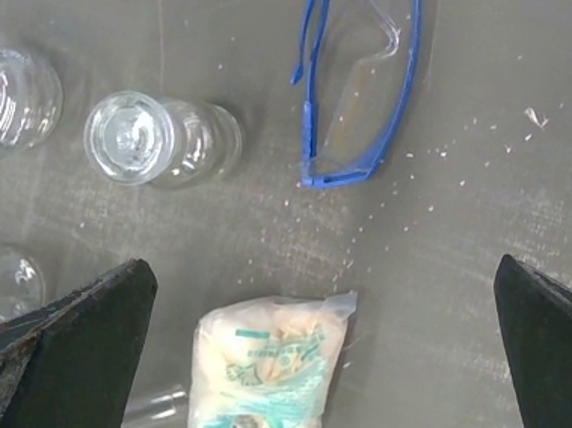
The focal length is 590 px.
(1) When the test tube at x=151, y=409 is dragged toward the photo's centre, which side of it trails, left or right?
Solution: left
(2) If the gripper needs to reach the test tube, does it go left or right from the camera's viewpoint?
Solution: left
